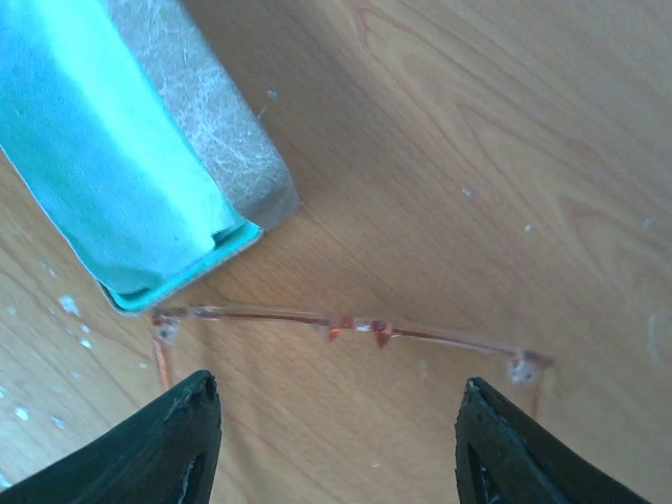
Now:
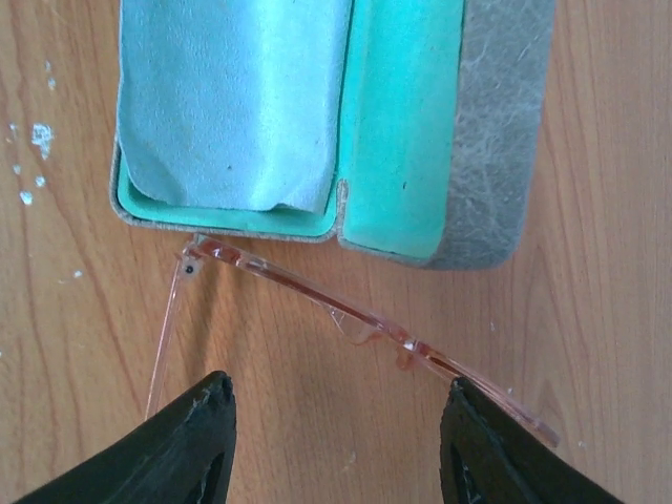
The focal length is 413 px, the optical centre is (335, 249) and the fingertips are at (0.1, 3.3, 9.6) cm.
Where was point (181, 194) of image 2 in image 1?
[156, 276]
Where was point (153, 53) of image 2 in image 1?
[77, 212]
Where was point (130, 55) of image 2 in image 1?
[65, 225]
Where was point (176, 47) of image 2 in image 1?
[89, 198]
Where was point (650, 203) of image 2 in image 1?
out of view
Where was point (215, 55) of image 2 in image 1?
[115, 182]
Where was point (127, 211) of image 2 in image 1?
[129, 309]
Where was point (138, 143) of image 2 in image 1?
[106, 269]
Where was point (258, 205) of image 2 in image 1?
[209, 246]
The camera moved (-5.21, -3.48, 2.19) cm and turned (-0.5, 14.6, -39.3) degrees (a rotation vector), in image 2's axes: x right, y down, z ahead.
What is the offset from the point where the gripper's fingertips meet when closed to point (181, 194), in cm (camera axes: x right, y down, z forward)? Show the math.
In image 1: (156, 276)
Lens distortion: small
Corrected for the turn = (156, 276) rotated by (0.5, -14.6, 39.3) degrees = (51, 100)
Disparity in x = 51 - 181 = -130 px
Pixels from centre = 51 - 335 = -284 px
Depth = (focal length * move right - pixels from centre * move ahead) / disparity = (413 * (-5.21) - (-284) * 2.19) / (-130) = (-2151.73 - (-621.96)) / (-130) = -1529.77 / (-130) = 11.8 cm
Right of the camera = (x - centre x) * depth / focal length = (181 - 335) * 11.8 / 413 = -4.4 cm
Down from the camera = (y - centre y) * depth / focal length = (194 - 249) * 11.8 / 413 = -1.6 cm
Offset = (right, down, depth) - fingertips = (-4.4, -1.6, 11.8) - (0.1, 3.3, 9.6) = (-4.5, -4.9, 2.2) cm
Is that point where the fingertips would close? no
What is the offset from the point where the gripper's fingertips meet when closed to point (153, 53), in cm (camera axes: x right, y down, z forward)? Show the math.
In image 1: (77, 212)
Lens distortion: small
Corrected for the turn = (77, 212) rotated by (0.5, -14.6, 39.3) degrees = (17, -26)
Disparity in x = 17 - 153 = -136 px
Pixels from centre = 17 - 335 = -318 px
Depth = (focal length * move right - pixels from centre * move ahead) / disparity = (413 * (-5.21) - (-318) * 2.19) / (-136) = (-2151.73 - (-696.42)) / (-136) = -1455.31 / (-136) = 10.7 cm
Right of the camera = (x - centre x) * depth / focal length = (153 - 335) * 10.7 / 413 = -4.7 cm
Down from the camera = (y - centre y) * depth / focal length = (53 - 249) * 10.7 / 413 = -5.1 cm
Offset = (right, down, depth) - fingertips = (-4.7, -5.1, 10.7) - (0.1, 3.3, 9.6) = (-4.8, -8.4, 1.1) cm
Is that point where the fingertips would close? no
